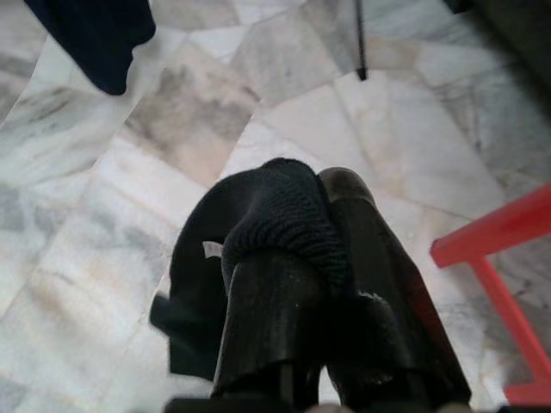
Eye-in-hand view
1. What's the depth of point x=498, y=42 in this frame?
97.6 centimetres
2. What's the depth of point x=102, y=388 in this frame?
66.3 centimetres
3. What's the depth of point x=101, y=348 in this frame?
68.9 centimetres
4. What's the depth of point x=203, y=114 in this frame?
91.1 centimetres
